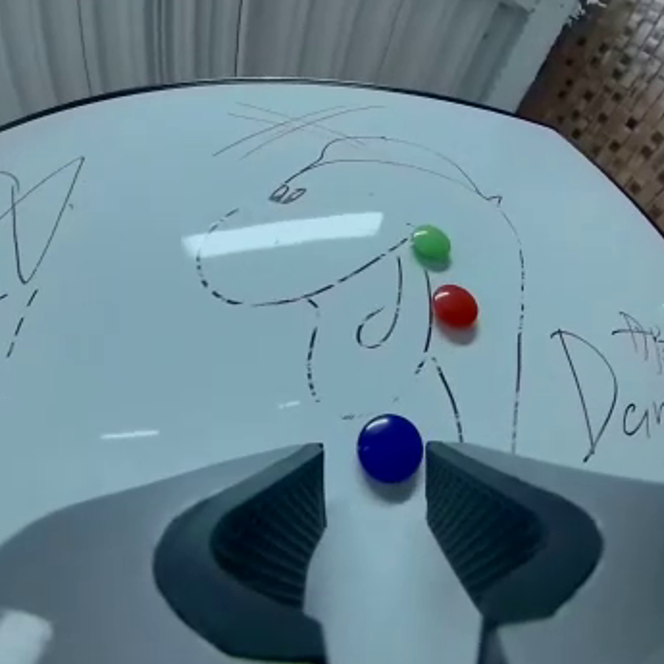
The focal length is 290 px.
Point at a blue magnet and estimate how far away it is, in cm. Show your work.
Position in the image: (389, 449)
Endpoints: (389, 414), (389, 484)
Span in pixels = 484 - 414 = 70 px
True span ~ 2.9 cm
Depth = focal length * true span / span in pixels = 290 * 2.9 / 70 = 12.0 cm
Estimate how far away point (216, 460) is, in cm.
10.5
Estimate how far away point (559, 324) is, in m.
0.19
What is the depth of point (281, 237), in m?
0.18
